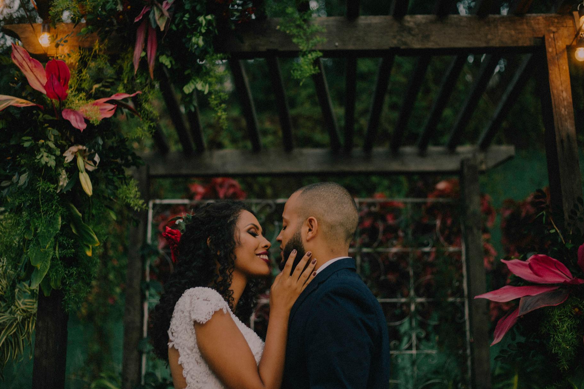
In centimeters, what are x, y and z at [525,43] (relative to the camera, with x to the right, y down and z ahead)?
(137, -89, 288)

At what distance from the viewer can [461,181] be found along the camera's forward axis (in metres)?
4.42

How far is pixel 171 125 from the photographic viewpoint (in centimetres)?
670

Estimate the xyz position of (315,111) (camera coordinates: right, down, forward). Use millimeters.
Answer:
(327, -1183, 6907)

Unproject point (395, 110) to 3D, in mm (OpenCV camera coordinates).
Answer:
(1504, -1232, 7113)

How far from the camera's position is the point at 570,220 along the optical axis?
8.48 ft

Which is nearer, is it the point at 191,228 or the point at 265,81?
the point at 191,228

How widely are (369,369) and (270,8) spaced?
6.70 feet

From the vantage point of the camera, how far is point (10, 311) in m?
2.83

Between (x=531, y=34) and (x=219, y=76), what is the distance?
1.85 meters

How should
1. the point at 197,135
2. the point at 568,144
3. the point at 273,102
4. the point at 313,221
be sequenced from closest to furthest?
the point at 313,221 < the point at 568,144 < the point at 197,135 < the point at 273,102

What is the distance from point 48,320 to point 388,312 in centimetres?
321

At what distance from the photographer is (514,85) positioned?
148 inches

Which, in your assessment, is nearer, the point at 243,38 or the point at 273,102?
the point at 243,38

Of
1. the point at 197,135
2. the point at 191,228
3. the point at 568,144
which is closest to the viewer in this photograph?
the point at 191,228

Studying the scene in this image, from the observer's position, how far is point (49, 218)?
2.31 m

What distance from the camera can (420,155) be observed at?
4464 mm

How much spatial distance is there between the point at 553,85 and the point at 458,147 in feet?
5.62

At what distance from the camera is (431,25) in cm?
288

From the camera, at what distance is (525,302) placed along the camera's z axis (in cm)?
233

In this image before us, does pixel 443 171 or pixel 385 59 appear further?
pixel 443 171

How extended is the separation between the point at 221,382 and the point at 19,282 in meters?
1.21

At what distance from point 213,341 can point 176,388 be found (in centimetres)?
33
